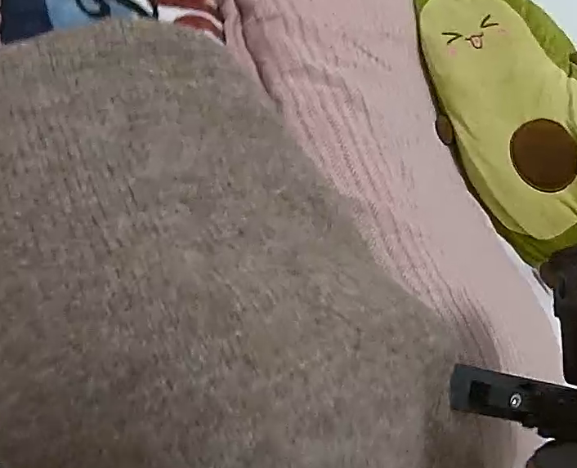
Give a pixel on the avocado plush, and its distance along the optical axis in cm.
(520,118), 52.0cm
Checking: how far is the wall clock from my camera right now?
Not found.
